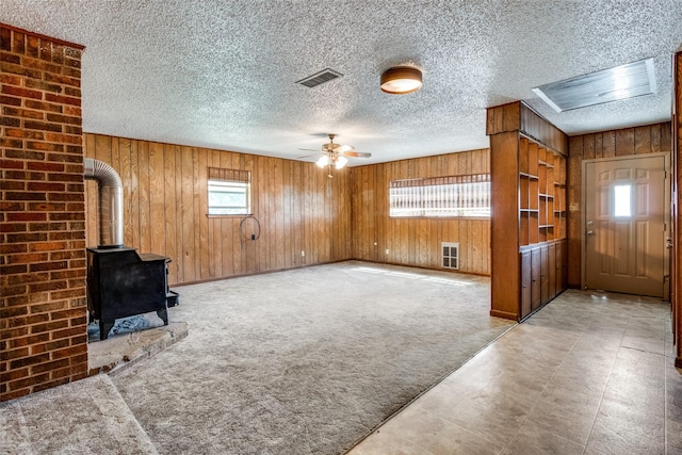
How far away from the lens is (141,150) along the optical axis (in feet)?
18.3

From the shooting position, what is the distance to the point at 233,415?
2.09 meters

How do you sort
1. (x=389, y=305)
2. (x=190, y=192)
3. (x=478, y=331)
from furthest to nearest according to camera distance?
(x=190, y=192), (x=389, y=305), (x=478, y=331)

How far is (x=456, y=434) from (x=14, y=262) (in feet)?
9.31

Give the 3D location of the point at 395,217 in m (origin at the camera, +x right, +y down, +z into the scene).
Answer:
(1.29, -0.23, 8.16)

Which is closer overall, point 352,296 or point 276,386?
point 276,386

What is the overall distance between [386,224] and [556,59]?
228 inches

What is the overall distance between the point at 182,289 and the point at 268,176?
2.77 m

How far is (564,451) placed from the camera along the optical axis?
5.77 feet

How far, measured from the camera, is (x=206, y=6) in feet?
6.63

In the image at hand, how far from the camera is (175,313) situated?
14.0 feet

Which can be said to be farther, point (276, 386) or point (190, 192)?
point (190, 192)

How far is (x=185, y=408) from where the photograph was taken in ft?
7.11

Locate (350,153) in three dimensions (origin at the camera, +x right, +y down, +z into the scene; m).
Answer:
(0.14, -1.12, 5.31)

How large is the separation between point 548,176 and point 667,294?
2.23 metres

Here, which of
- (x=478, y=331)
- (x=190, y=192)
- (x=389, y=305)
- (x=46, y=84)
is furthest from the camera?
(x=190, y=192)

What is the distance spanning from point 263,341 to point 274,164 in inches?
185

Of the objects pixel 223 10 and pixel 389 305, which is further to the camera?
pixel 389 305

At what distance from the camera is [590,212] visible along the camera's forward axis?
5.35 meters

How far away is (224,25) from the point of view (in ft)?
7.29

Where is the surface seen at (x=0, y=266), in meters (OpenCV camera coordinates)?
(-2.09, 0.24, 2.13)

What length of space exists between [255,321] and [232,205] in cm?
333

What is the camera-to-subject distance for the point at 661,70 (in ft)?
9.86
